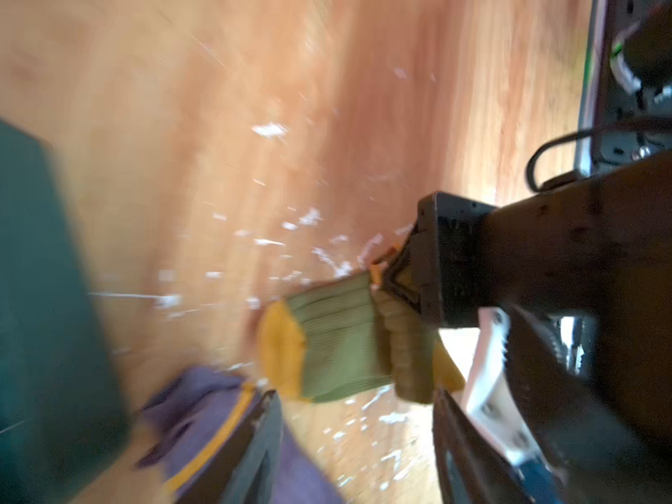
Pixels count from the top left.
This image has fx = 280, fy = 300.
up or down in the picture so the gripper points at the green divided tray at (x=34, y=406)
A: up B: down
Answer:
B
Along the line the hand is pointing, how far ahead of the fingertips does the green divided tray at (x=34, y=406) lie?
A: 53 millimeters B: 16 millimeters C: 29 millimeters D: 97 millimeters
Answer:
A
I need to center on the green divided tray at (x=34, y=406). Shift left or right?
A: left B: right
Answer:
A
